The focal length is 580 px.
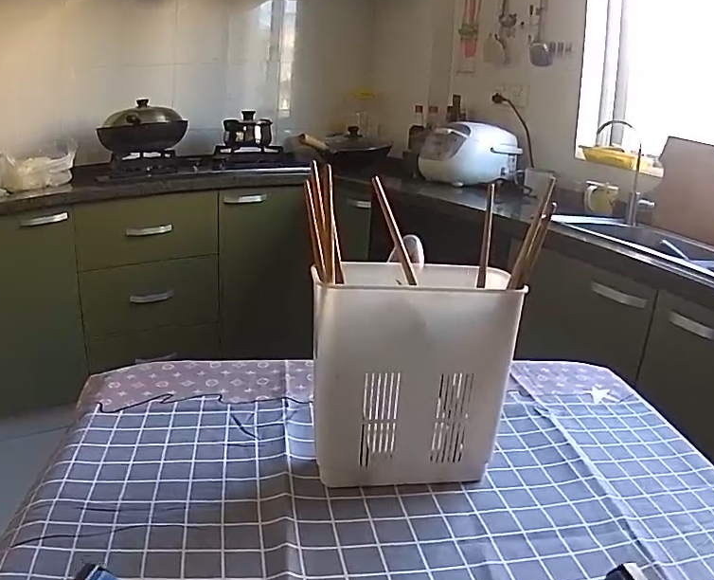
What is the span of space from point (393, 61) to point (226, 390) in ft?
7.137

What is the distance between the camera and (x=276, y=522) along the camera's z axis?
0.376 m

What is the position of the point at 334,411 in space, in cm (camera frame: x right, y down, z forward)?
(-1.6, 8.4, 39.9)

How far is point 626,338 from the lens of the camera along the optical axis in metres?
1.033

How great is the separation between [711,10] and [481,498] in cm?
170.1

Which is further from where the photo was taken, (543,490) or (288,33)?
(288,33)

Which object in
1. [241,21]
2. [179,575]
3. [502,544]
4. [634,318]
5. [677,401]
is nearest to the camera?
[179,575]

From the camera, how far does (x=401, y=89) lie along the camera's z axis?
2386 mm

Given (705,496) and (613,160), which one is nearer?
(705,496)

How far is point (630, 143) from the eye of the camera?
66.39 inches

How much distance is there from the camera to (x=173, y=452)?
456mm

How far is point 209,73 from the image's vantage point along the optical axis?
7.319 ft

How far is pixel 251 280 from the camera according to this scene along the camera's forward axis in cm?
200.3

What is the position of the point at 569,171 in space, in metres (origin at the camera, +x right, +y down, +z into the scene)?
(0.689, -0.414, 1.815)

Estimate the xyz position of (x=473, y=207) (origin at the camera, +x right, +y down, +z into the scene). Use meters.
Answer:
(0.281, -0.209, 1.408)

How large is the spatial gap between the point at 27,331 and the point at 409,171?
1.415 m

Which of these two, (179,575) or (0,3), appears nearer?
(179,575)

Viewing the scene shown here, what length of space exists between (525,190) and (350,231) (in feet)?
1.953

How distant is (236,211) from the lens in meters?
1.900

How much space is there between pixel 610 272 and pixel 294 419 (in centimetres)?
78.6

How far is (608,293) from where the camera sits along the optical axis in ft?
3.456

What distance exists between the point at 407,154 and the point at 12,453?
175.1 centimetres

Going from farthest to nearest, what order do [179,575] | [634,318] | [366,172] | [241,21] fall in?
1. [241,21]
2. [366,172]
3. [634,318]
4. [179,575]
